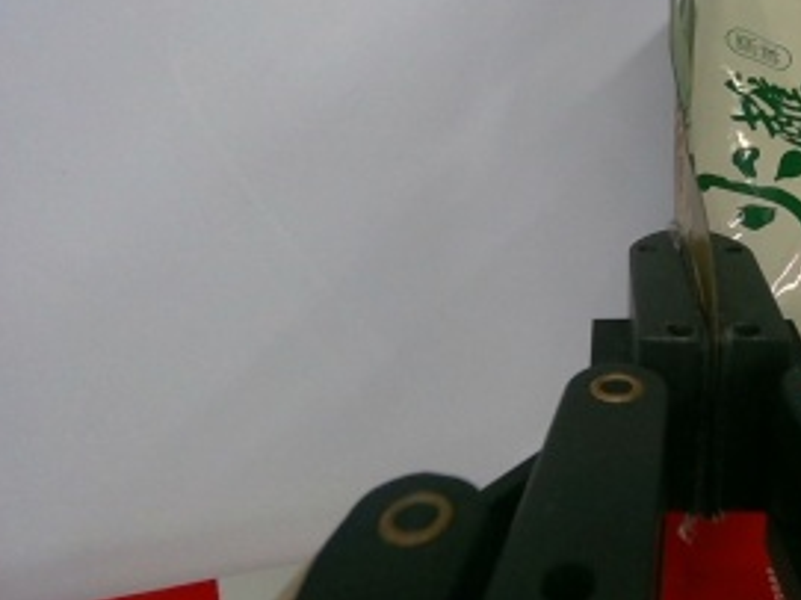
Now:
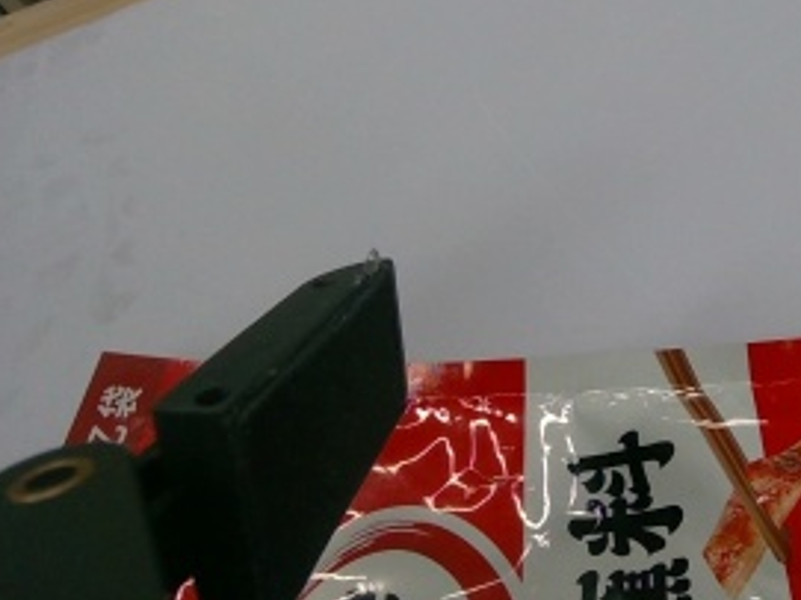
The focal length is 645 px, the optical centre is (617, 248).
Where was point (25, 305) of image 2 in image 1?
out of view
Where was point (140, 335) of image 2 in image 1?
out of view
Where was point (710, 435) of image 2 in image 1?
out of view
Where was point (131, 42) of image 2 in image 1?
out of view
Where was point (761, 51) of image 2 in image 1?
out of view
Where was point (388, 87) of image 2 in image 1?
[33, 44]
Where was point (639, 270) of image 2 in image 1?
[418, 352]
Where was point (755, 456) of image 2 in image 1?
out of view
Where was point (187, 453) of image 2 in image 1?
on the gripper
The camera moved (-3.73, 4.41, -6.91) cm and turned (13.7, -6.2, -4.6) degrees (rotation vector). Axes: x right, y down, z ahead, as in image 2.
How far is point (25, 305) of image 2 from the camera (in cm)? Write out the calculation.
Match in image 1: out of view, so can't triangulate
Estimated depth ≈ 20.5 cm
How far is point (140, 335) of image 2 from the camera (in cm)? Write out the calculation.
Match in image 1: out of view, so can't triangulate
Estimated depth ≈ 19.6 cm
